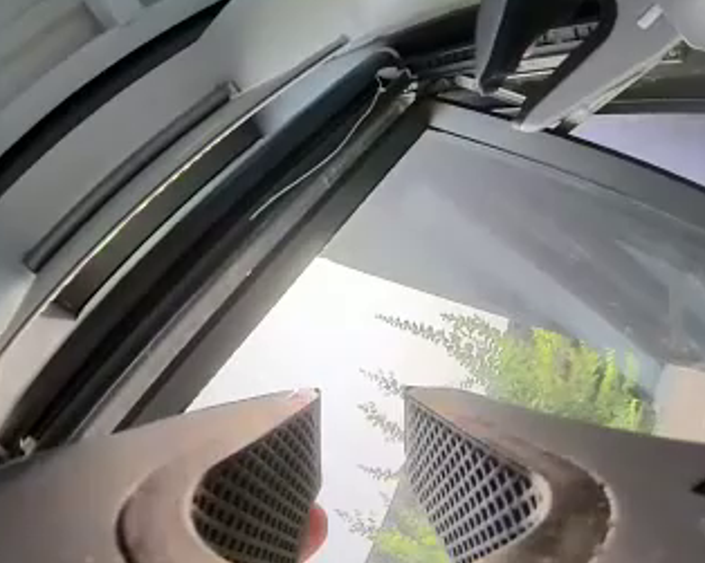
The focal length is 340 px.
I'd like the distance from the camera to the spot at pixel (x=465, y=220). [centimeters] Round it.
40 cm
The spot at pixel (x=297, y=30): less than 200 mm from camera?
No
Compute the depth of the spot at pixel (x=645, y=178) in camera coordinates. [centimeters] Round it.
32 cm
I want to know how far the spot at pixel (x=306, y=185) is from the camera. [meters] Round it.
0.37 m
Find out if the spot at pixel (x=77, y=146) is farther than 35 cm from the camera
Yes
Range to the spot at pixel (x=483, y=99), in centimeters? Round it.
40 cm
